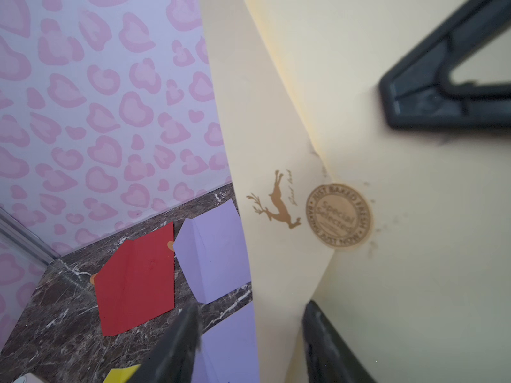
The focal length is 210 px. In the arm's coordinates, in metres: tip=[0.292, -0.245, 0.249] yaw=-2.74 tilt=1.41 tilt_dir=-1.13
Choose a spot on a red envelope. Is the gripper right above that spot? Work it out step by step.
Red envelope: pixel (135, 278)
Spot straight below the gripper: (251, 316)
Gap right in the picture ≈ -0.299 m
Gap up in the picture ≈ 0.212 m
Picture right, in the arm's axes = (cos(yaw), sin(yaw)) = (cos(-2.74), sin(-2.74)) = (-0.920, -0.391)
Picture up, in the arm's axes = (-sin(yaw), cos(yaw)) = (0.391, -0.920)
Move = gap right × picture right + gap up × picture up = -0.299 × (-0.920, -0.391) + 0.212 × (0.391, -0.920) = (0.358, -0.078) m
Target = tip + move = (0.292, -0.245) + (0.358, -0.078) = (0.650, -0.323) m
Distance to move = √(0.358² + (-0.078)²) = 0.366 m
Lined up (within 0.02 m)? 0.366 ≥ 0.02, so no
